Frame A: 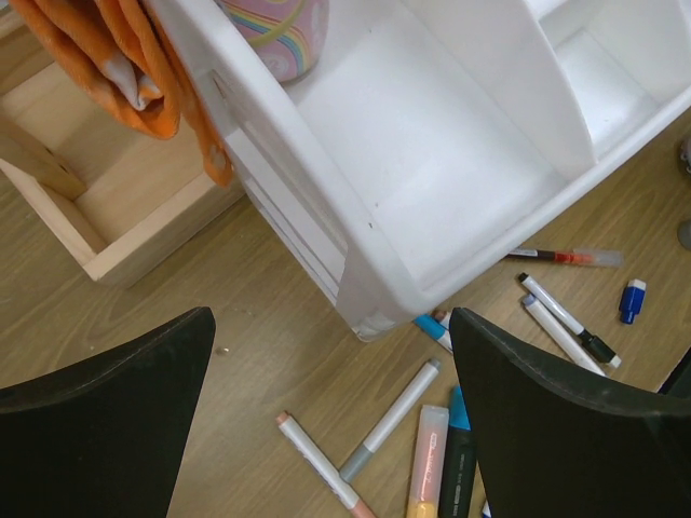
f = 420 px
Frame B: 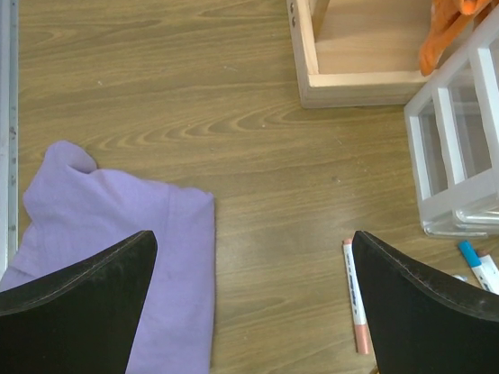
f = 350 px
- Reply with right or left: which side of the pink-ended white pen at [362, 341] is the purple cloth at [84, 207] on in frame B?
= left
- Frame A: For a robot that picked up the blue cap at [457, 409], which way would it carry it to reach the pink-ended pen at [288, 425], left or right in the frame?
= left
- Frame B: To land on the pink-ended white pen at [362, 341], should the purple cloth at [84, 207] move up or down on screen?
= down
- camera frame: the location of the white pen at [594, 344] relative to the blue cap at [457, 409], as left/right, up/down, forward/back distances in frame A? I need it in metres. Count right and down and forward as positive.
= (0.12, -0.05, 0.02)
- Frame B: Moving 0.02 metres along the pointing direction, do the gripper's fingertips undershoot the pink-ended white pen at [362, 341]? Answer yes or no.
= Yes.
